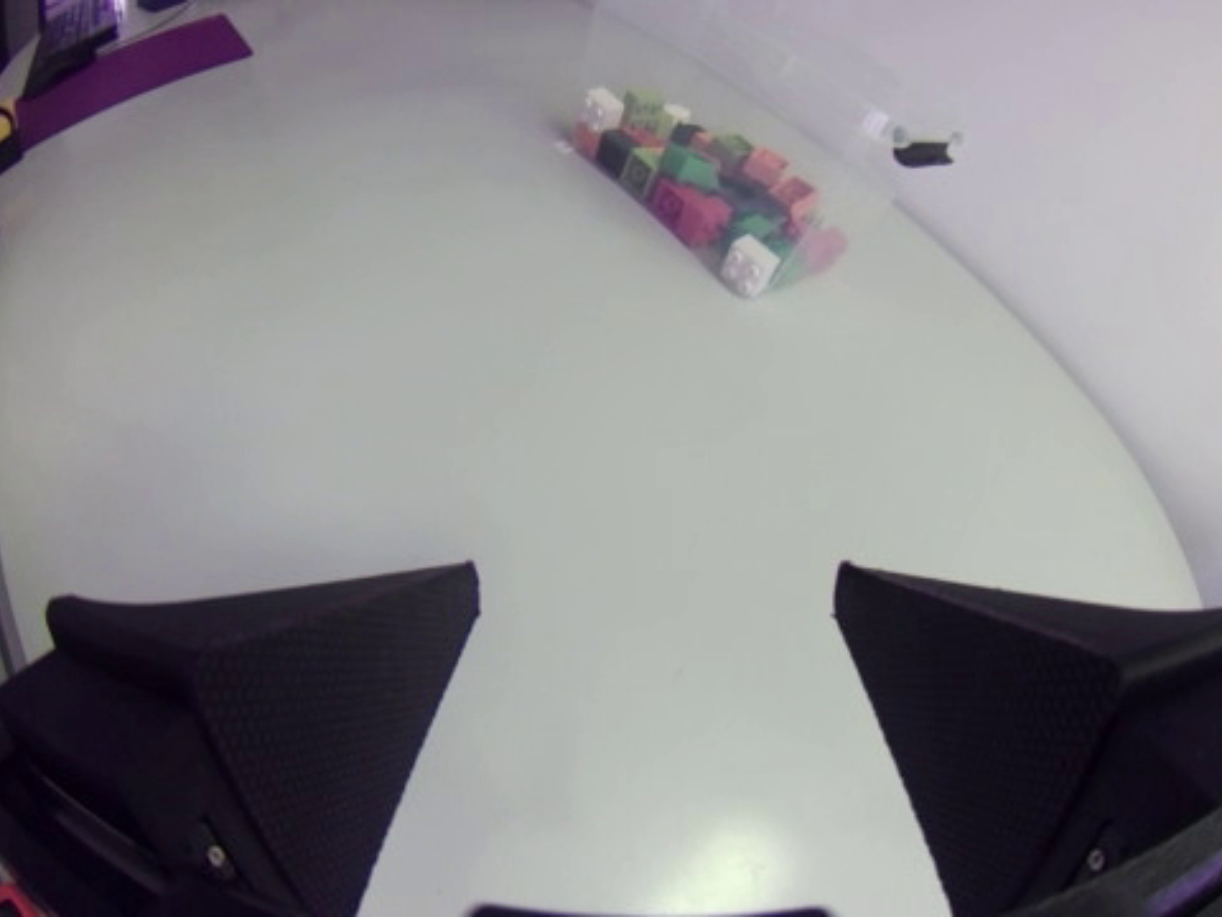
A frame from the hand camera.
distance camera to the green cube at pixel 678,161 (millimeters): 389
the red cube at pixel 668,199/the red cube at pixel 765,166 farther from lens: red cube at pixel 668,199
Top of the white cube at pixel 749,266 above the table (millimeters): 39
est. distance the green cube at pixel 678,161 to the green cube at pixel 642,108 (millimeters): 53
